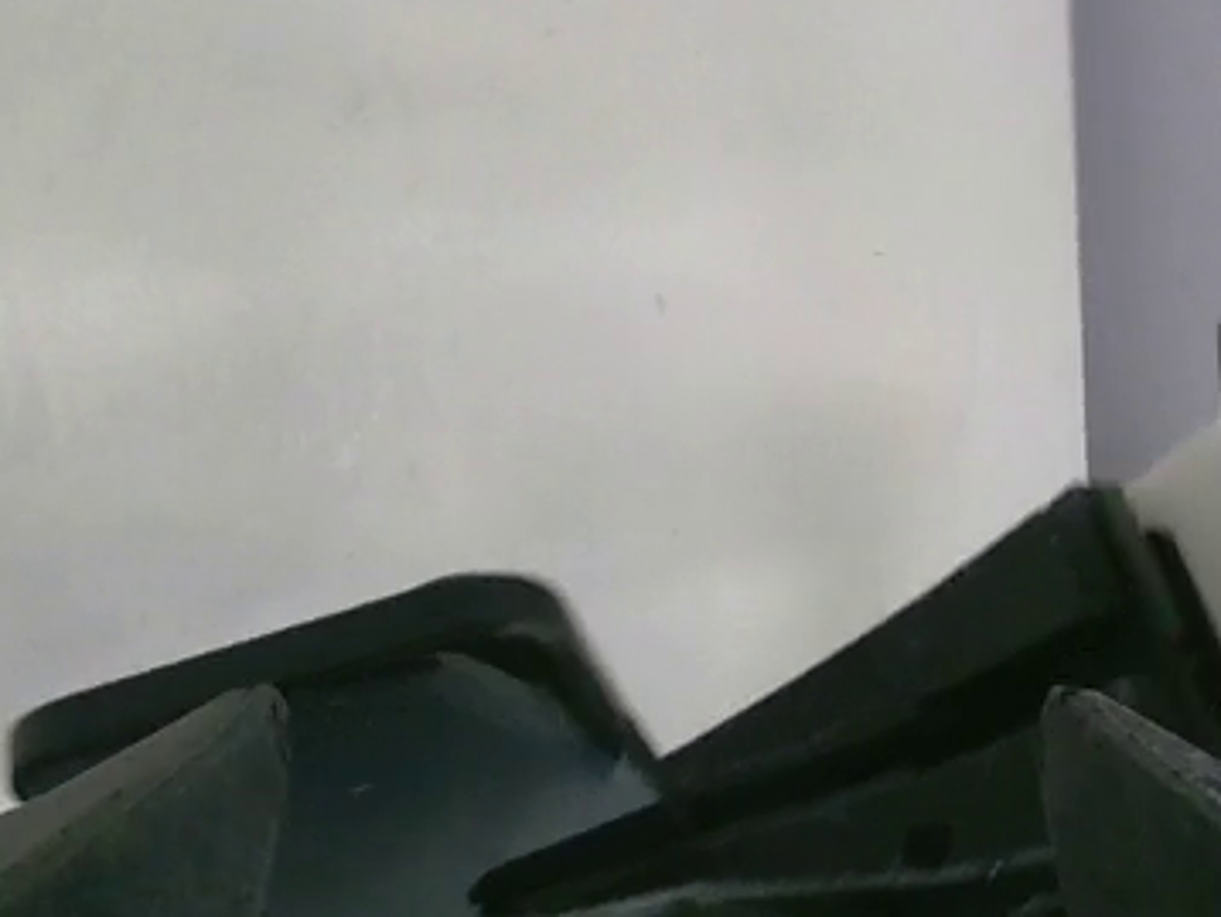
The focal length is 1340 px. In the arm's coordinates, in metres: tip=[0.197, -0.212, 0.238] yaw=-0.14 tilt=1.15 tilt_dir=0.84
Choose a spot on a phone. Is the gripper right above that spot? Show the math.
Phone: pixel (397, 799)
Going straight down, the gripper lands at: (489, 697)
Error right in the image: about 0.008 m, ignoring height (the point only appears left of the landing spot because of the viewpoint)
Error up in the image: about -0.018 m
Image right, in the arm's axes = (cos(yaw), sin(yaw)) = (cos(-0.14), sin(-0.14)) = (0.990, -0.140)
Image up, in the arm's axes = (-sin(yaw), cos(yaw)) = (0.140, 0.990)
Move = error right * image right + error up * image up = 0.008 * (0.990, -0.140) + (-0.018) * (0.140, 0.990) = (0.005, -0.019) m
New position = tip + move = (0.197, -0.212) + (0.005, -0.019) = (0.202, -0.231) m
Distance to move = sqrt(0.005^2 + (-0.019)^2) = 0.01965 m
Lined up (within 0.02 m)? 0.01965 < 0.02, so yes
